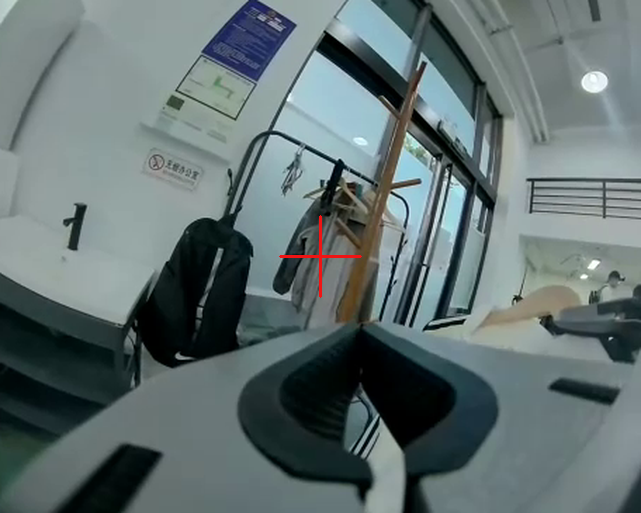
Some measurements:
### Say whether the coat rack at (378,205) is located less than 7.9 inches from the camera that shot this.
No.

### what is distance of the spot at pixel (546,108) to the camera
76.3 inches.

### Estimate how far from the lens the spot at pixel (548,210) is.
96.7 inches.

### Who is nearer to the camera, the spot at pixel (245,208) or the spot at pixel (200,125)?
The spot at pixel (200,125).

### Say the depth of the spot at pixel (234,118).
31.3 inches.

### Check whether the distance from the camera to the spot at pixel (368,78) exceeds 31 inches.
Yes.

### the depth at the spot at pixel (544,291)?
7.9 inches.

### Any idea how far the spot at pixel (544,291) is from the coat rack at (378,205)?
15.3 inches.

